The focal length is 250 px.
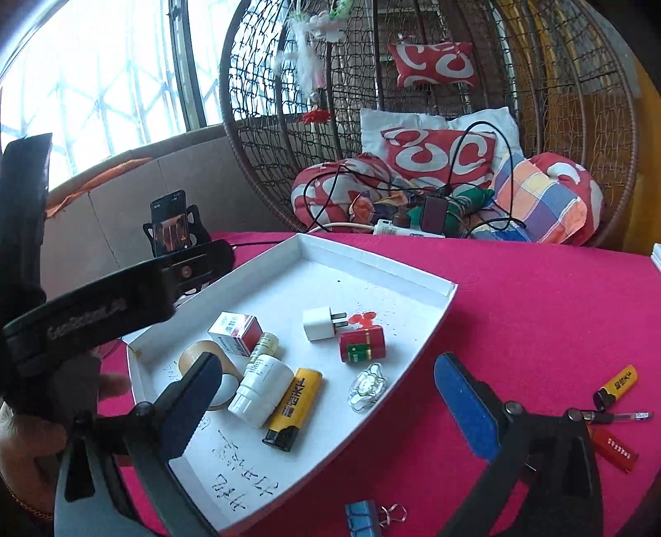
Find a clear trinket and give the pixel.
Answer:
[367,386]

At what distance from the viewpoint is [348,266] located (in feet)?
1.115

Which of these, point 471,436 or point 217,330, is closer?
point 471,436

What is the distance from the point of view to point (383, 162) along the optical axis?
2.344 ft

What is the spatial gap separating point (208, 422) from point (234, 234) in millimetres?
425

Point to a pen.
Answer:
(620, 416)

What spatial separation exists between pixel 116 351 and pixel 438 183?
85.4cm

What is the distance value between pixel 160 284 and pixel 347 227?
1.400 ft

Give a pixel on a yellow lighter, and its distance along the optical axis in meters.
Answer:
[294,406], 0.188 meters

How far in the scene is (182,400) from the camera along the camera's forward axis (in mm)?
72

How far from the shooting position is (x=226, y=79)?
41.4 centimetres

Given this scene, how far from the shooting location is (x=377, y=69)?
27.24 inches

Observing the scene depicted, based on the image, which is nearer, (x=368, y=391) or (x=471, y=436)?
(x=471, y=436)

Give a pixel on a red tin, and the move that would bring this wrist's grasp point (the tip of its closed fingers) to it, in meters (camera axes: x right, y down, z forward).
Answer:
[362, 343], offset (0.029, 0.019, 0.085)

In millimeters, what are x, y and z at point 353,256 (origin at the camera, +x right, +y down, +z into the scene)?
(33, -29, 327)

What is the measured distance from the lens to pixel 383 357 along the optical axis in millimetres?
218

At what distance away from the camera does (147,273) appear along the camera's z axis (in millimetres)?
63

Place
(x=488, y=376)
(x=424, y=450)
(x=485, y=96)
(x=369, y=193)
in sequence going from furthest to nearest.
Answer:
(x=485, y=96) → (x=369, y=193) → (x=488, y=376) → (x=424, y=450)

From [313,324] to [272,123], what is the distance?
0.604 meters

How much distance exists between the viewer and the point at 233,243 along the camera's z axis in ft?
1.652

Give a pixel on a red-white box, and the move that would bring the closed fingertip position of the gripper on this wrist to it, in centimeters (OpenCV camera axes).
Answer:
[235,332], offset (-9.4, 1.7, 11.1)

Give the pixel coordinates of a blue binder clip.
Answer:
(366,518)

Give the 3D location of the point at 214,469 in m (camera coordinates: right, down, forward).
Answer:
(-0.095, 0.159, 0.153)
